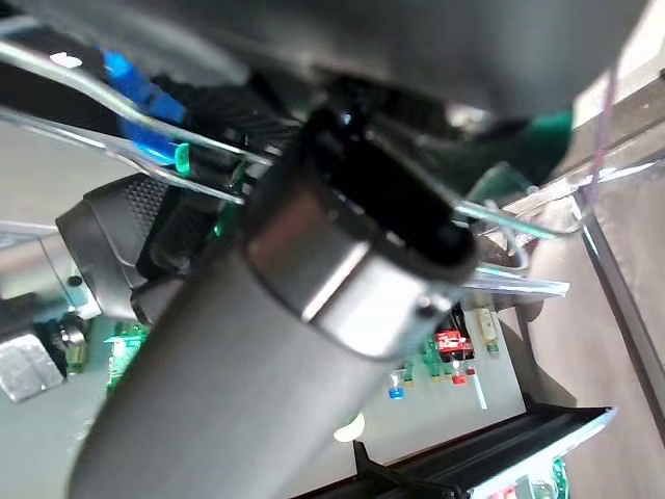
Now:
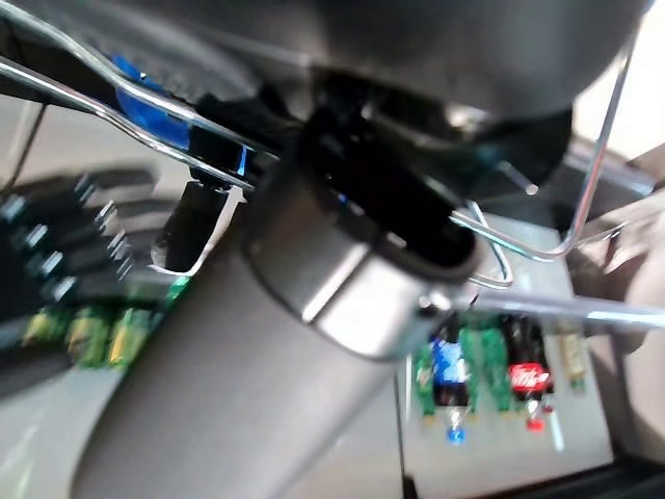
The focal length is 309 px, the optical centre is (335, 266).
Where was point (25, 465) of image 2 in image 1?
out of view
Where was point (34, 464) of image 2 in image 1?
out of view
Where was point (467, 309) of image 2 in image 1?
hidden
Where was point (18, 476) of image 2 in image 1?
out of view
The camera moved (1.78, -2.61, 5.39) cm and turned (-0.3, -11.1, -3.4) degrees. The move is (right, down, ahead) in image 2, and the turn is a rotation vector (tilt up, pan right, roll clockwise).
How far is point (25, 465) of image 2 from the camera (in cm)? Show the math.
Same point in image 1: out of view, so can't triangulate
Estimated depth ~ 44.5 cm
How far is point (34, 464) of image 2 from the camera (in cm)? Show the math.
Same point in image 1: out of view, so can't triangulate
Estimated depth ~ 44.9 cm
